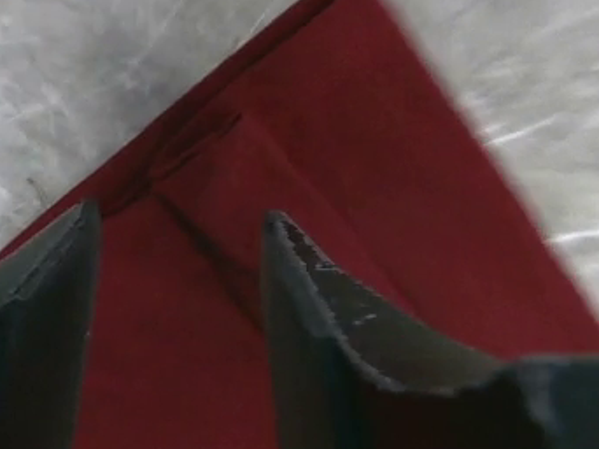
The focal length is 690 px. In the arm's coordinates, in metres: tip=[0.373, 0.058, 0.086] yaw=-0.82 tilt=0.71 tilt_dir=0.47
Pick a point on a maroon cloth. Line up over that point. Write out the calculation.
Maroon cloth: at (326, 125)
Spot straight below the gripper: (137, 153)
Offset right in the picture ≈ 0.062 m
Offset up in the picture ≈ 0.008 m
Picture right, in the arm's axes = (cos(yaw), sin(yaw)) = (cos(-0.82), sin(-0.82)) = (0.682, -0.731)
Picture up, in the arm's axes = (-sin(yaw), cos(yaw)) = (0.731, 0.682)
Move = offset right * picture right + offset up * picture up = 0.062 * (0.682, -0.731) + 0.008 * (0.731, 0.682) = (0.048, -0.040) m
New position = tip + move = (0.373, 0.058) + (0.048, -0.040) = (0.421, 0.018) m
Distance to move = sqrt(0.048^2 + (-0.040)^2) = 0.062 m
Already lined up (within 0.02 m)? 0.062 >= 0.02, so no
